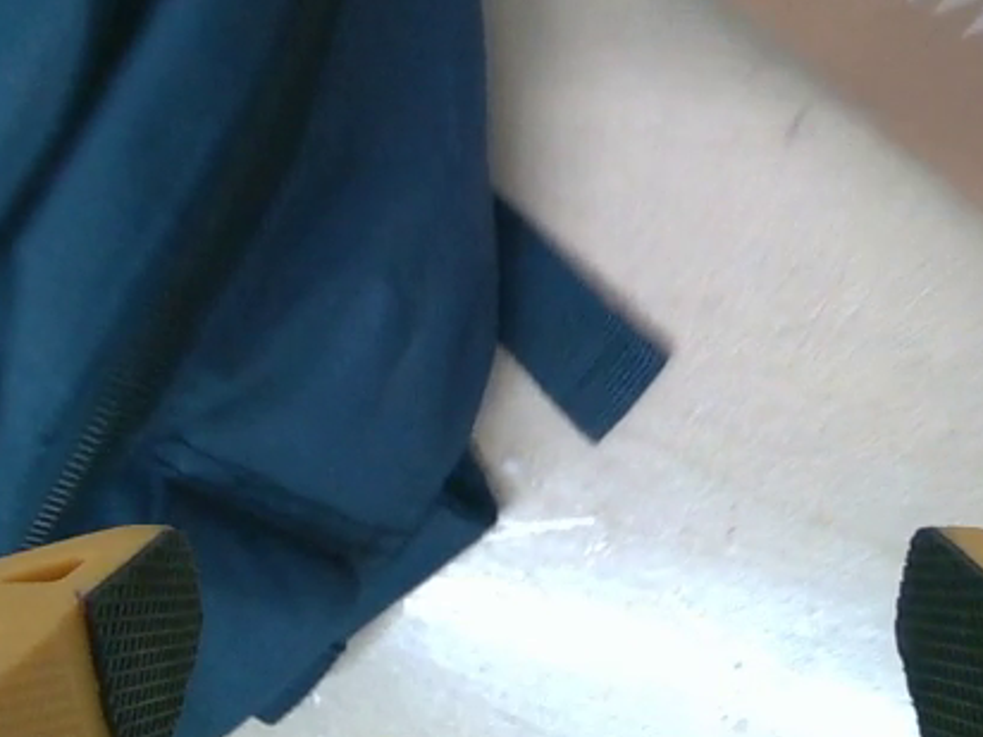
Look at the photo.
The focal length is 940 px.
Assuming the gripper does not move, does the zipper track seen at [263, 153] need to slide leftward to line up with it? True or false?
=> False.
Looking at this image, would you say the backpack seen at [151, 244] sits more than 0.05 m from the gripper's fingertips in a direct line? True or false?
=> True.
